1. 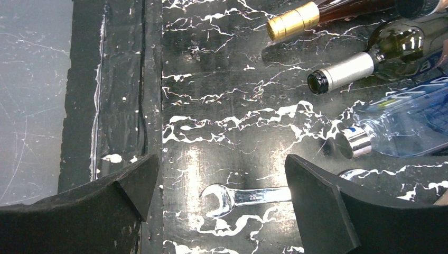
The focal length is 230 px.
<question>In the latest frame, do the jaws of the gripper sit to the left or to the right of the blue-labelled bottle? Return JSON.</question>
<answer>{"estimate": "left"}</answer>
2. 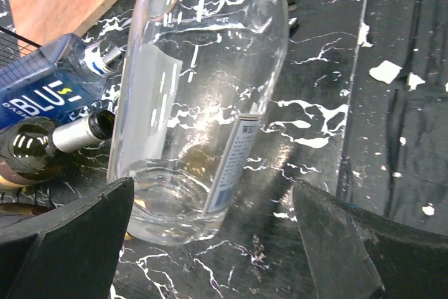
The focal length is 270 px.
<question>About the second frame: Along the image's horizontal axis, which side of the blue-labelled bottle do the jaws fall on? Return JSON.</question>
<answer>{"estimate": "right"}</answer>
